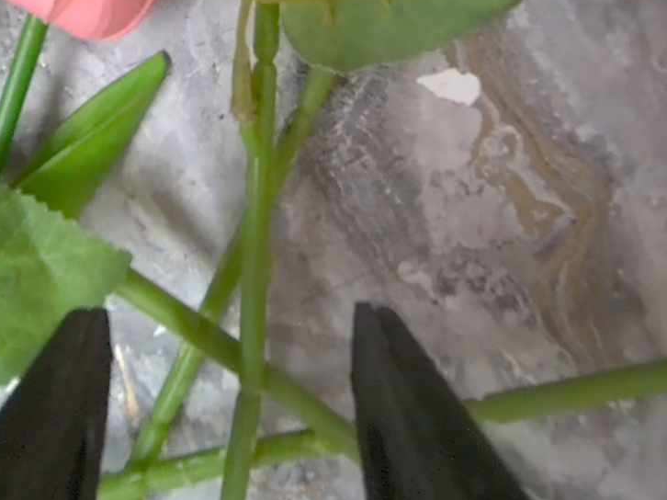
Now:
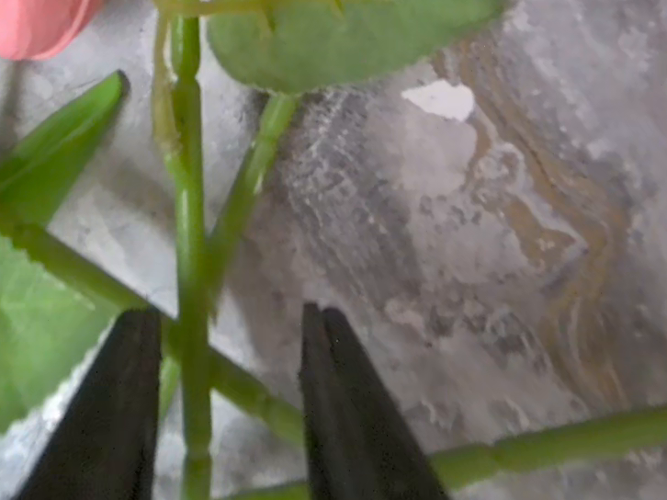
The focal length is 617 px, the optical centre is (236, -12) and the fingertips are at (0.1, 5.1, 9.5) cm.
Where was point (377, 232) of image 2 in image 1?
[392, 202]
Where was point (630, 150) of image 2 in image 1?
[613, 133]
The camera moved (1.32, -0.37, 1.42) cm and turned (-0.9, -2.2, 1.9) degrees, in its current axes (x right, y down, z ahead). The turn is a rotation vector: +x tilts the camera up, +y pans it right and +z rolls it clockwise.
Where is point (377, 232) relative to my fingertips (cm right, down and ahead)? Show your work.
In image 1: (392, 202)
Lens distortion: small
Corrected for the turn = (392, 202) rotated by (0.9, 2.2, -1.9) degrees = (423, 188)
Parallax in x = 423 − 377 = 46 px
Pixels from centre = 423 − 236 = 187 px
Depth = (focal length × move right − pixels from centre × move ahead) ÷ parallax = (617 × 1.32 − 187 × 1.42) ÷ 46 = (814.44 − 265.54) ÷ 46 = 548.9 ÷ 46 = 11.9 cm
Right of the camera ≈ 2.7 cm
Down from the camera ≈ 4.4 cm
From the fingertips = (right, down, depth) − fingertips = (2.7, 4.4, 11.9) − (0.1, 5.1, 9.5) = (2.6, -0.7, 2.4) cm
Would the fingertips close on that exact spot? no
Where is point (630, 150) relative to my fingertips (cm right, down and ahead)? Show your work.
In image 1: (613, 133)
Lens distortion: small
Corrected for the turn = (613, 133) rotated by (0.9, 2.2, -1.9) degrees = (650, 113)
Parallax in y = 113 − 150 = -37 px
Pixels from centre = 113 − (-12) = 125 px
Depth = (focal length × move down − pixels from centre × move ahead) ÷ parallax = (617 × (-0.37) − 125 × 1.42) ÷ (-37) = (-228.29 − 177.5) ÷ (-37) = -405.79 ÷ (-37) = 11.0 cm
Right of the camera ≈ 7.1 cm
Down from the camera ≈ 2.7 cm
From the fingertips = (right, down, depth) − fingertips = (7.1, 2.7, 11.0) − (0.1, 5.1, 9.5) = (7.0, -2.4, 1.5) cm
Would the fingertips close on that exact spot? no
